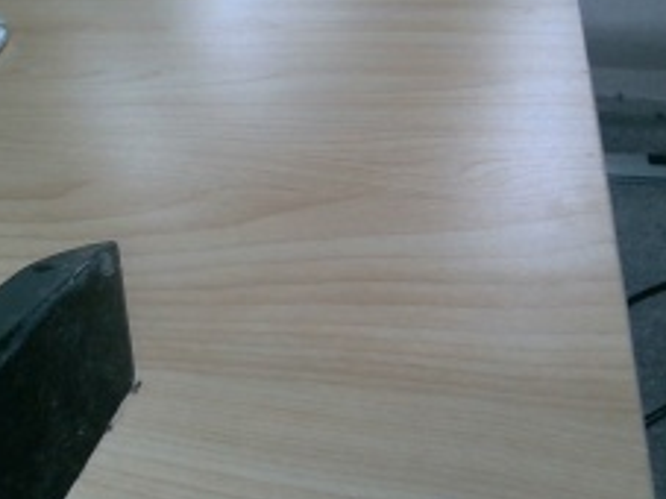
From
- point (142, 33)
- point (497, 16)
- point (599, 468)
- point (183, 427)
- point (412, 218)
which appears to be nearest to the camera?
point (599, 468)

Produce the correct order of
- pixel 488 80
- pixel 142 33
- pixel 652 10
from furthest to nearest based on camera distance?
1. pixel 652 10
2. pixel 142 33
3. pixel 488 80

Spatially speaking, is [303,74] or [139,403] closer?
[139,403]

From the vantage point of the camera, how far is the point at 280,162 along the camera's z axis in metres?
0.258

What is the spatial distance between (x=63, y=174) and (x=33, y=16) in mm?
208

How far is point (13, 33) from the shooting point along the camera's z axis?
397mm

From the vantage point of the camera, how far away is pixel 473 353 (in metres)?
0.176

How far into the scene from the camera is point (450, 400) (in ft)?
0.545

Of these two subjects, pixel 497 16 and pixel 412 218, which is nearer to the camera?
pixel 412 218

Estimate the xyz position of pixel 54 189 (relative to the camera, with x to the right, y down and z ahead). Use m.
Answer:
(-0.111, -0.024, 0.261)

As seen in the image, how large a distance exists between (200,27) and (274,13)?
0.145 feet

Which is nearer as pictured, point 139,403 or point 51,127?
point 139,403

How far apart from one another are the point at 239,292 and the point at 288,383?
0.041 metres

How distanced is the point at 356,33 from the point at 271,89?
0.071 m

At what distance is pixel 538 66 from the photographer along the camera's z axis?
0.298 meters

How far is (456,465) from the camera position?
0.501ft

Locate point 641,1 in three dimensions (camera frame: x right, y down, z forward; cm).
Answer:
(93.4, -75.1, 185.0)

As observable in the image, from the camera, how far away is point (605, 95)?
1.488 meters

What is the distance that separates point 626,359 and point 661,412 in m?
0.825

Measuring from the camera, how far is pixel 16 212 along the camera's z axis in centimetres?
25.1

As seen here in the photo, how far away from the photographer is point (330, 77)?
30.9cm

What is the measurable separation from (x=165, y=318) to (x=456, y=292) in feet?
0.294

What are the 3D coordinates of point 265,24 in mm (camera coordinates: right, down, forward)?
(-38, -129, 367)
